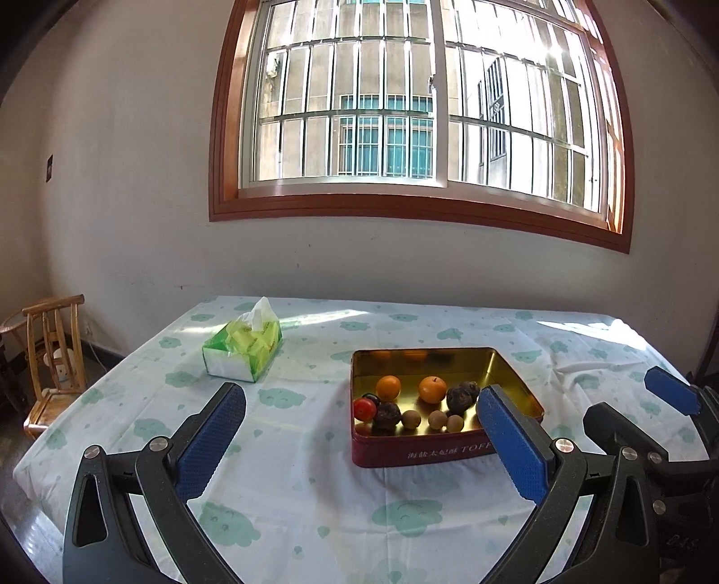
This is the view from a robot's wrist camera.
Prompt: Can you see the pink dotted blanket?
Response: no

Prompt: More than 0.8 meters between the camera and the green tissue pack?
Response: no

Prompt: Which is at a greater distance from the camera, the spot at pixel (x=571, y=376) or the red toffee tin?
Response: spot at pixel (x=571, y=376)

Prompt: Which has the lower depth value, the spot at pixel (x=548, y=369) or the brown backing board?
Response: no brown backing board in this image

